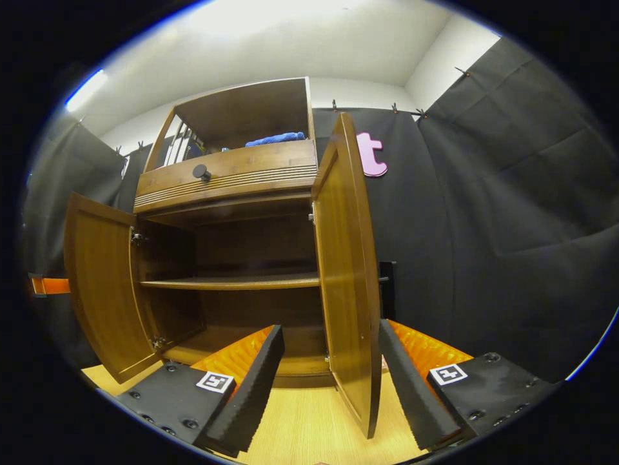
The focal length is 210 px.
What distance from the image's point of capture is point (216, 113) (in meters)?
0.729

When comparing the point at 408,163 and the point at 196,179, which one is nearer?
the point at 196,179

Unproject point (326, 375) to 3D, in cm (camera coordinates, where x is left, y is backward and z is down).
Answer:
(-4.2, -47.8, 48.4)

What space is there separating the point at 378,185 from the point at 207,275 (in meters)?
0.939

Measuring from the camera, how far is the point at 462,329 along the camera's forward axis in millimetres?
698

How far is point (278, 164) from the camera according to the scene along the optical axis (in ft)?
1.572

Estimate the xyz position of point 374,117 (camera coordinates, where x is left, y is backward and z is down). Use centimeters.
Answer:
(-39.3, -107.2, -82.5)

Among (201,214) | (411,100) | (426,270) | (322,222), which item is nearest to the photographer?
(322,222)

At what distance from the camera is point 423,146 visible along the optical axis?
39.26 inches

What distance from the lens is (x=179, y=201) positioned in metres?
0.460

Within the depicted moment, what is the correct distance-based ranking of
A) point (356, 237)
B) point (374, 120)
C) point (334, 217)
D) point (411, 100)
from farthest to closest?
point (411, 100), point (374, 120), point (334, 217), point (356, 237)

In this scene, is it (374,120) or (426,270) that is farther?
(374,120)

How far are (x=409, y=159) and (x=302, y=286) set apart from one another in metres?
0.995

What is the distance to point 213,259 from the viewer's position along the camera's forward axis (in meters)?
0.804

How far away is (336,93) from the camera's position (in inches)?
74.05

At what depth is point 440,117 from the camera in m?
0.881

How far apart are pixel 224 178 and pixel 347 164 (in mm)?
386

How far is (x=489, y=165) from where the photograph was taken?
24.03 inches

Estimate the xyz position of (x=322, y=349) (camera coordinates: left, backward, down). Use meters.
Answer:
(-0.038, -0.625, 0.471)

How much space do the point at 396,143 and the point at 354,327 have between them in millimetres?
1160

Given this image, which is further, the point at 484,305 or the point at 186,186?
the point at 484,305

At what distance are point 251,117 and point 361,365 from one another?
1050 mm

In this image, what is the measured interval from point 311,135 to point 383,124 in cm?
81.9
